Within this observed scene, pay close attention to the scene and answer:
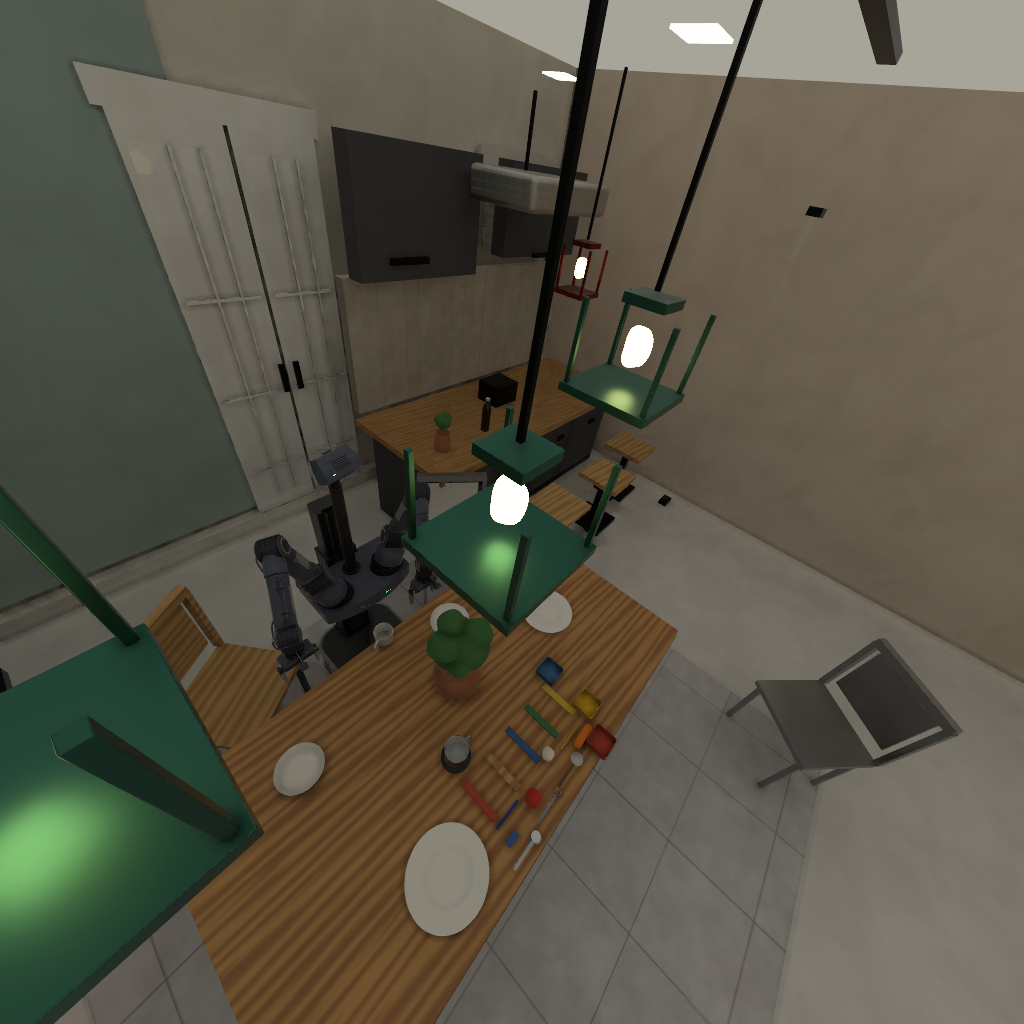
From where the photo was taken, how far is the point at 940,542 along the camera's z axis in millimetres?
3143

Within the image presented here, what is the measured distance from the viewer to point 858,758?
2.097 m

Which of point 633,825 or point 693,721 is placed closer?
point 633,825

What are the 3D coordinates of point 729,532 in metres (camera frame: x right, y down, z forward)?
(2.267, 0.214, 4.102)

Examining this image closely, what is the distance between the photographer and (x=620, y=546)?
3.716 meters

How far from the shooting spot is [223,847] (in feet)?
1.247

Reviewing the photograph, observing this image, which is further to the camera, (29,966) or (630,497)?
(630,497)

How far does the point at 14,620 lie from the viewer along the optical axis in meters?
2.350

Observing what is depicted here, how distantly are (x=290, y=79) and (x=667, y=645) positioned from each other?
3630mm

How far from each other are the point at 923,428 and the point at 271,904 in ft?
14.943

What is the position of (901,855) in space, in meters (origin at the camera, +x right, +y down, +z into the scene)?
(2.170, 1.914, 2.192)

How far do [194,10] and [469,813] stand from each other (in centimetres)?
359.6

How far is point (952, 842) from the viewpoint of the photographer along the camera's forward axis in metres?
2.275

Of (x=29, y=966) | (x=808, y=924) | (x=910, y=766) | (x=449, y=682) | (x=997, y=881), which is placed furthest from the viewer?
(x=910, y=766)

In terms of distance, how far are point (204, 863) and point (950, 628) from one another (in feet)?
16.548

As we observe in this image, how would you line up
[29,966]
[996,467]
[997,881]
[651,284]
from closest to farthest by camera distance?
[29,966] → [997,881] → [996,467] → [651,284]

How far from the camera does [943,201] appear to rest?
95.60 inches

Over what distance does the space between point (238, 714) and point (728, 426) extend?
428.2 cm

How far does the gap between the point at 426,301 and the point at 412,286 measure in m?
0.172

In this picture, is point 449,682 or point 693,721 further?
point 693,721

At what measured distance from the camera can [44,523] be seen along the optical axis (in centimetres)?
225.1

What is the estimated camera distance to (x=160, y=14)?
66.79 inches

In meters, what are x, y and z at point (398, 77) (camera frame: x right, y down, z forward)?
(-0.706, -2.702, 2.446)
